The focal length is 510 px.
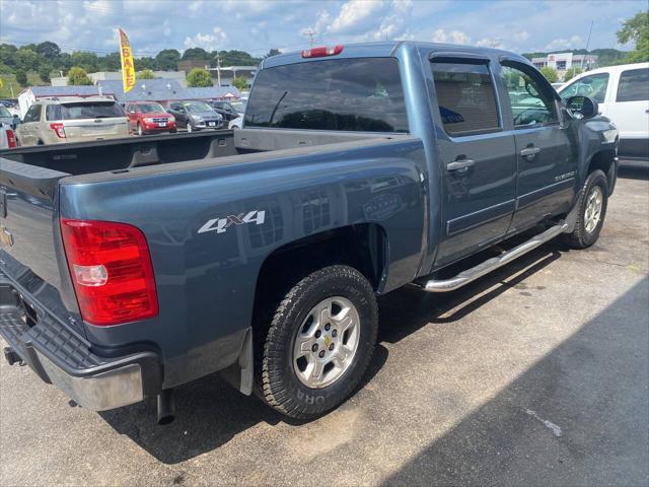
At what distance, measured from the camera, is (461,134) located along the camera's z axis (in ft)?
11.1

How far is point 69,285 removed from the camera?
6.56 feet

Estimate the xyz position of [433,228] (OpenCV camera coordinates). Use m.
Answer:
(0.68, -0.09, 3.16)

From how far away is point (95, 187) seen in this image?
1.83m

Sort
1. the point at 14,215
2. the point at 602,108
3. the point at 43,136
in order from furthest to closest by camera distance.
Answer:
the point at 43,136
the point at 602,108
the point at 14,215

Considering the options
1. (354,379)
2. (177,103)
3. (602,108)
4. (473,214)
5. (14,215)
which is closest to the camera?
(14,215)

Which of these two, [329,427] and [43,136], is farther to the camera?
[43,136]

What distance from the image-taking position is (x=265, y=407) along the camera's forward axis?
9.77ft

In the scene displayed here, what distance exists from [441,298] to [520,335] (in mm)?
827

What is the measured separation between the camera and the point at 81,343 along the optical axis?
6.94 feet

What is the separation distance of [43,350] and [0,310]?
0.80m

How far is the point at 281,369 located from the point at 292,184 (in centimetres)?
91

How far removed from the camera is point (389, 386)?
3123mm

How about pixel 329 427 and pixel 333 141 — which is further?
pixel 333 141

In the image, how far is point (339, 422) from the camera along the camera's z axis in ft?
9.20

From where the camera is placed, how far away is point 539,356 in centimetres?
344

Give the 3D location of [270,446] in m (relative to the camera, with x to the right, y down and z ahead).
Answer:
(-0.28, 1.05, 2.62)

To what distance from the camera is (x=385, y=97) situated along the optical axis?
3252 millimetres

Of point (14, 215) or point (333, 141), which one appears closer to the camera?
point (14, 215)

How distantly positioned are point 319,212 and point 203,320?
751 mm

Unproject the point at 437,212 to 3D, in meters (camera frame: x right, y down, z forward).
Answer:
(0.70, -0.19, 3.16)

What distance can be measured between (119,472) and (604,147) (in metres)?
5.16

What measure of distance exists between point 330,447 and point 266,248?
112 centimetres
